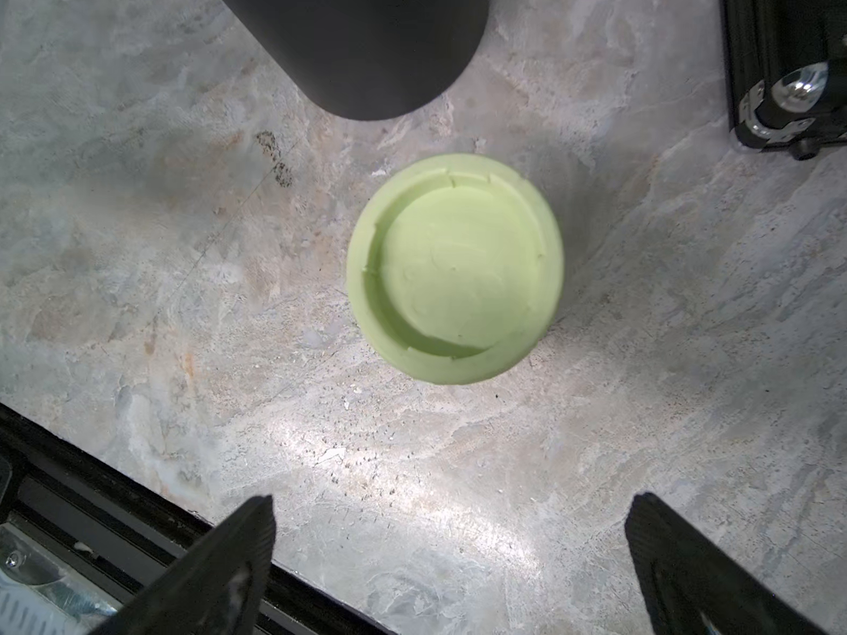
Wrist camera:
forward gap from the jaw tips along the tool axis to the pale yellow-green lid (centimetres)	7
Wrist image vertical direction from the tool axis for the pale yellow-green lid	up
